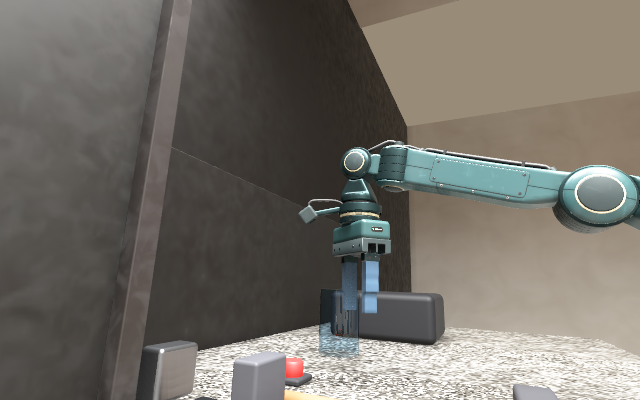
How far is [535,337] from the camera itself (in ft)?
3.743

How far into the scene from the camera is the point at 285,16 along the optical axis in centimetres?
171.4

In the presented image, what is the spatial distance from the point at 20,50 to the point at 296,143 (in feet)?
4.694

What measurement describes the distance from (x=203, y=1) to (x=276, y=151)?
62.3cm

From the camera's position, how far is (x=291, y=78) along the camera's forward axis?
172.8 cm

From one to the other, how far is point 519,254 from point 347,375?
12.965ft

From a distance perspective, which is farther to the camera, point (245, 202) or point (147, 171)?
point (245, 202)

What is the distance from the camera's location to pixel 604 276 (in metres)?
3.510

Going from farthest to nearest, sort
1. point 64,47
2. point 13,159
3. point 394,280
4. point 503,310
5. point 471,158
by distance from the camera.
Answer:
point 503,310
point 394,280
point 471,158
point 64,47
point 13,159

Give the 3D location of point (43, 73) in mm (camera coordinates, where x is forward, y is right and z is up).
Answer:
(331, -264, 121)

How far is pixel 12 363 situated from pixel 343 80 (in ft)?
7.902

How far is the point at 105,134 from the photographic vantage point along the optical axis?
38.3 cm

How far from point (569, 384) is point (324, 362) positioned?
0.417m

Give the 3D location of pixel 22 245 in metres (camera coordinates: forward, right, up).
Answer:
(0.306, -0.263, -0.040)

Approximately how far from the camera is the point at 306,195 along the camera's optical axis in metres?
1.792

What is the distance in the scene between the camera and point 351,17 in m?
2.729

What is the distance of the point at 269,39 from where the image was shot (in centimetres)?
155.8

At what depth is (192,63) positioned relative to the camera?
3.641 feet

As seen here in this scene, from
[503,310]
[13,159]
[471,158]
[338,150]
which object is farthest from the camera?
[503,310]

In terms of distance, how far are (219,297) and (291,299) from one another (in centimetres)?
34.5

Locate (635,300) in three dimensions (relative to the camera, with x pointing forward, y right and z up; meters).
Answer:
(3.370, 3.072, -0.978)

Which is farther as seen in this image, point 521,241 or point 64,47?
point 521,241

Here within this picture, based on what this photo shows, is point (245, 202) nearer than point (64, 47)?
No
